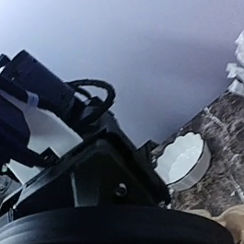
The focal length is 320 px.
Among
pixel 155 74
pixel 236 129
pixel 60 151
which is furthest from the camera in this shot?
pixel 155 74

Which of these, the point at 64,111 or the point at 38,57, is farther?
the point at 38,57

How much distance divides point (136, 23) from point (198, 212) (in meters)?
0.459

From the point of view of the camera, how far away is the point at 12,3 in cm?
71.1

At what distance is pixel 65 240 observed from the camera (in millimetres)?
72

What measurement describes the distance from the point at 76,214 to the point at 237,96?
710 millimetres

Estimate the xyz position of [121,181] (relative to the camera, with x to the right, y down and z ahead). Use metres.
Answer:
(0.000, 0.031, 0.163)

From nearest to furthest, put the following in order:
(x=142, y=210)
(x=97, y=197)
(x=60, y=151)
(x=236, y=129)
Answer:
(x=142, y=210), (x=97, y=197), (x=60, y=151), (x=236, y=129)

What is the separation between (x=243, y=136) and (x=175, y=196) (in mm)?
191

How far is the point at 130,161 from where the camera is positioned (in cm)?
18.5

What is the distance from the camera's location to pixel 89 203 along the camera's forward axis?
0.144 m

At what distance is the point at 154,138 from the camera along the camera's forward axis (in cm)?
90.2

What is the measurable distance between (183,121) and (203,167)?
270 millimetres

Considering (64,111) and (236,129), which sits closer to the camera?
(64,111)

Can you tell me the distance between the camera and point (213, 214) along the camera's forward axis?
1.765 ft

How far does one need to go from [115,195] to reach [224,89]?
735 mm

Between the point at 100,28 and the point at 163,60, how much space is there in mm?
179

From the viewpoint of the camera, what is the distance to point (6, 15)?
727 millimetres

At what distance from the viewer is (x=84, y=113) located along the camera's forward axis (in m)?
0.263

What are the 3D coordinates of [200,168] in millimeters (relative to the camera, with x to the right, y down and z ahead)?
(158, 92, 618)

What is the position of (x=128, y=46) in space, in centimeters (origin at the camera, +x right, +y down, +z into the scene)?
(1.7, -18.8, 77.2)

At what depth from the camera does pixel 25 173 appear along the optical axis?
0.191 m

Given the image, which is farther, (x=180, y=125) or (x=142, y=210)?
(x=180, y=125)
